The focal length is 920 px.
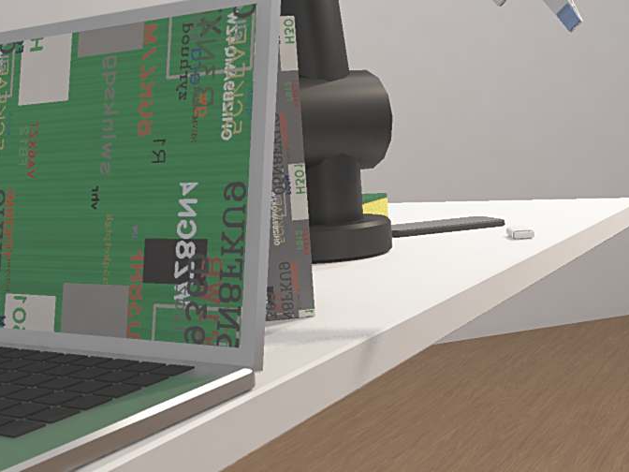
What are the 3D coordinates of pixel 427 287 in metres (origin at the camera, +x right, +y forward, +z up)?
(0.088, 0.716, -0.040)

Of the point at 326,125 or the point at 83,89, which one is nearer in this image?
the point at 83,89

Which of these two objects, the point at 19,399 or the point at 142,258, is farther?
the point at 142,258

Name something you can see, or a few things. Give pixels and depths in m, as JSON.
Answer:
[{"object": "phone", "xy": [445, 226], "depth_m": 1.056}, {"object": "plug", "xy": [519, 232], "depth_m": 0.948}]

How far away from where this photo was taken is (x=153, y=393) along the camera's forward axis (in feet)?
1.394

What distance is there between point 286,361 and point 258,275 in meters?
0.073

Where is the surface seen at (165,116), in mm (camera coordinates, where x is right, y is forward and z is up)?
(-82, 505, 65)

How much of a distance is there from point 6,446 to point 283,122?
0.313 metres

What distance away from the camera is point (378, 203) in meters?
1.207

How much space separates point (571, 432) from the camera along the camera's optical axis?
9.193ft

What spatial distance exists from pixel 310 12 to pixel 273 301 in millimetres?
374

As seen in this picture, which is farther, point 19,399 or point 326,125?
point 326,125

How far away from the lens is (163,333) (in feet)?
1.621

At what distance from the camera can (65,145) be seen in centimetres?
54.7

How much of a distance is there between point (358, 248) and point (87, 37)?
404 mm

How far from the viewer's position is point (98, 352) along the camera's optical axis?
518 mm

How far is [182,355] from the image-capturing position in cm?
48.6

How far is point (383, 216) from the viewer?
93.7 centimetres
